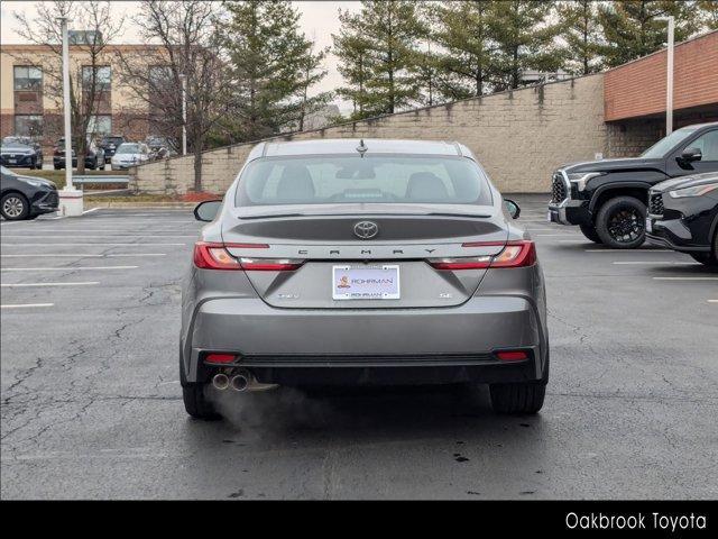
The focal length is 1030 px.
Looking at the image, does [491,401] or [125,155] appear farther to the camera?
[125,155]

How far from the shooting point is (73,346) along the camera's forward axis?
8094mm

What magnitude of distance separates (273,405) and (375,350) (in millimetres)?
1379

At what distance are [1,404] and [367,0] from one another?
5363 cm

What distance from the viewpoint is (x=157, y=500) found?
436 centimetres

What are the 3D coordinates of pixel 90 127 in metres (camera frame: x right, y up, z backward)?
(-17.37, 9.18, -66.88)

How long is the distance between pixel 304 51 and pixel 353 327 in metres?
55.8

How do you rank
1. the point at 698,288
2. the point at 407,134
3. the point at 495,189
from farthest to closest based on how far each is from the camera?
the point at 407,134 → the point at 698,288 → the point at 495,189

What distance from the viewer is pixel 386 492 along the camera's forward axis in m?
4.46

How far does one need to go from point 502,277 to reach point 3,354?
4444mm

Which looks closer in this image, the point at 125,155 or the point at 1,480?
the point at 1,480

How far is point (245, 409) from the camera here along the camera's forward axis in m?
5.98

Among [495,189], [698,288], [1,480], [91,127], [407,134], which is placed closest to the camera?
[1,480]

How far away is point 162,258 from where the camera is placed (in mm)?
15914

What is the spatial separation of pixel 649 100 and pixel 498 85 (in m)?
21.3

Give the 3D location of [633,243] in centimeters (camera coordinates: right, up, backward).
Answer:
(450, 43, -1697)

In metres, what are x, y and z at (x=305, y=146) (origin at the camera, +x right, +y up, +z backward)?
(-0.33, 0.76, -6.41)

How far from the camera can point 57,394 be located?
6359mm

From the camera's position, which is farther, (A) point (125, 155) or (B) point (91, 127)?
(B) point (91, 127)

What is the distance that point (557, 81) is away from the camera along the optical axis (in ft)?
138

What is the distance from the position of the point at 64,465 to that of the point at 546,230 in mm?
18204

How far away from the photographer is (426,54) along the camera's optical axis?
184ft

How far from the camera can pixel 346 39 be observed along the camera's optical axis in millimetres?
57188
